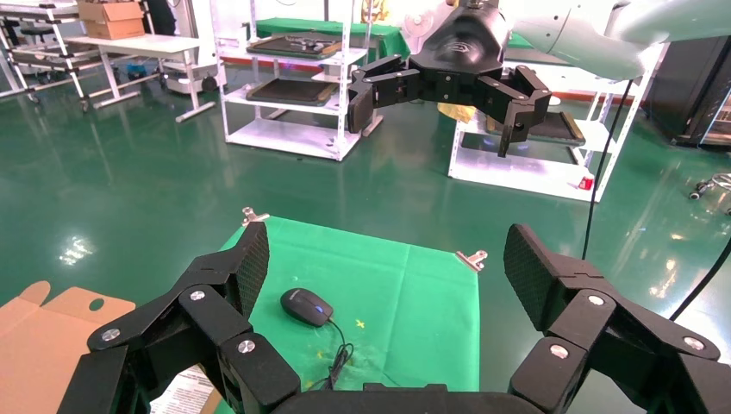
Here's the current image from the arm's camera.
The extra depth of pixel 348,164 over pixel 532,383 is 277.0 centimetres.
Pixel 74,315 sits 68.0 centimetres from the camera.
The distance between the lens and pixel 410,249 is 90.2 centimetres.
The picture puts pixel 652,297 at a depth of 178.8 centimetres.
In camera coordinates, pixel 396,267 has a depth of 84.4 centimetres.
